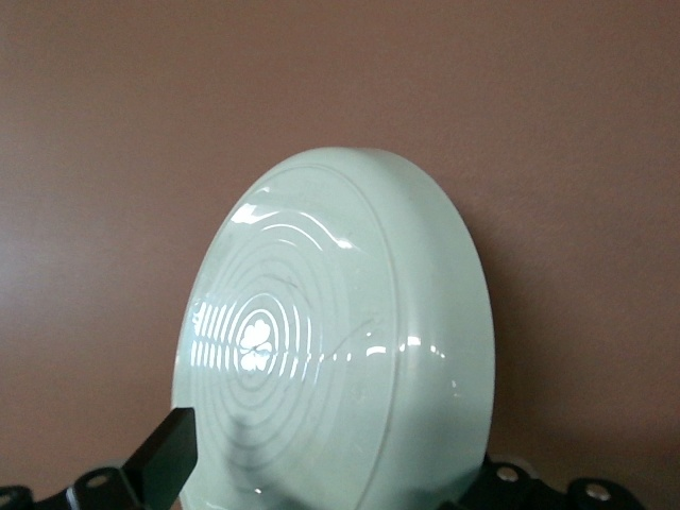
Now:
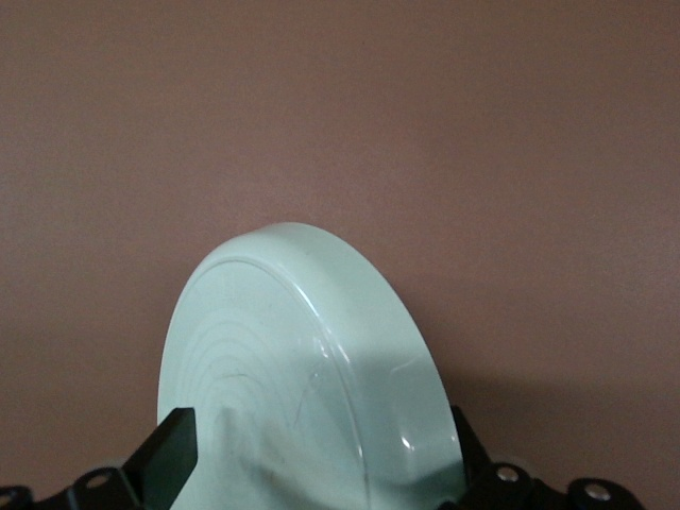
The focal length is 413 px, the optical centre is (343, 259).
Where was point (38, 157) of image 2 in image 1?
[148, 93]
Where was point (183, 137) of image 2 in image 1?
[246, 33]
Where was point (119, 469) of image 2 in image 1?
on the gripper
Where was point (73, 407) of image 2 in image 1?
[174, 294]
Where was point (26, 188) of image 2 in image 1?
[141, 120]
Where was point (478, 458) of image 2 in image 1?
on the gripper
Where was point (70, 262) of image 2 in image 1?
[169, 170]
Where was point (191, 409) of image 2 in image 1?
on the gripper
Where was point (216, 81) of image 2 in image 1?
out of view
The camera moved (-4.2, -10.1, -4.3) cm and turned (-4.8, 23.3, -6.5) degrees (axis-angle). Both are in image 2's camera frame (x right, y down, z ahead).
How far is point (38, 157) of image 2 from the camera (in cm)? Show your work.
Match in image 1: (148, 93)
Lens distortion: small
Without the rotation = (148, 93) rotated by (4.8, -23.3, 6.5) degrees = (-109, -62)
Parallax in y = -62 − 157 = -219 px
Pixels from centre = -62 − 259 = -321 px
Depth = (focal length × move down − pixels from centre × move ahead) ÷ parallax = (413 × (-10.1) − (-321) × (-4.3)) ÷ (-219) = (-4171.3 − 1380.3) ÷ (-219) = -5551.6 ÷ (-219) = 25.3 cm
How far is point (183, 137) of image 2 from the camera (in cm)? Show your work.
Match in image 1: (246, 33)
Lens distortion: small
Without the rotation = (246, 33) rotated by (4.8, -23.3, 6.5) degrees = (63, -90)
Parallax in y = -90 − 137 = -227 px
Pixels from centre = -90 − 259 = -349 px
Depth = (focal length × move down − pixels from centre × move ahead) ÷ parallax = (413 × (-10.1) − (-349) × (-4.3)) ÷ (-227) = (-4171.3 − 1500.7) ÷ (-227) = -5672 ÷ (-227) = 25.0 cm
